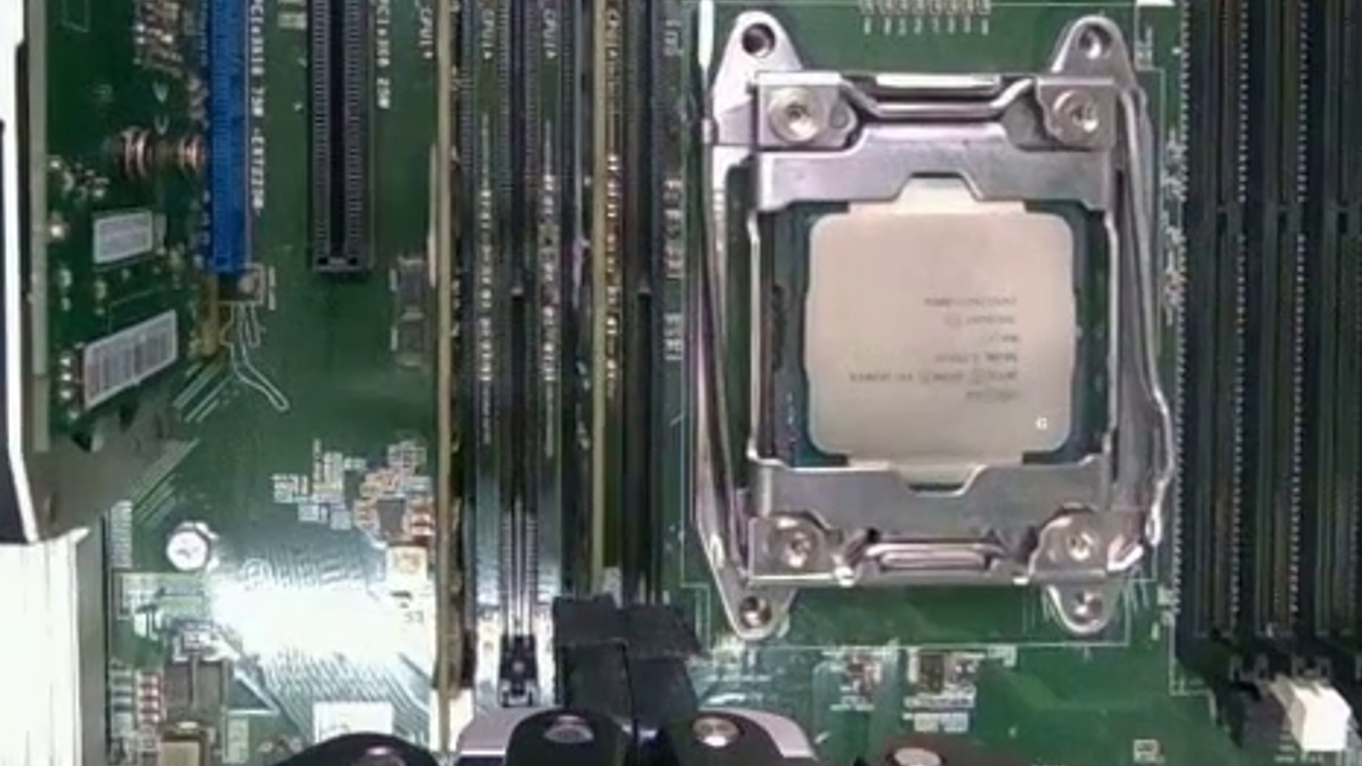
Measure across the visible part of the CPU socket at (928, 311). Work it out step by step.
Physical span ≈ 8.2 cm
Edge pixels: (926, 78), (931, 584)
Apparent span = √((931 − 926)² + (584 − 78)²) = 506 px
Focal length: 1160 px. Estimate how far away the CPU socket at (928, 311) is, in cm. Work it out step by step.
Depth = focal length × physical span / apparent span = 1160 × 8.2 / 506 = 18.8 cm
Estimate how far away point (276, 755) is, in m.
0.19
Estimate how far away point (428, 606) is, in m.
0.19
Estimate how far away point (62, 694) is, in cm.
18.1
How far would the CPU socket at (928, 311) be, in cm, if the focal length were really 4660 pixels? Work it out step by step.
Depth = focal length × physical span / apparent span = 4660 × 8.2 / 506 = 75.5 cm
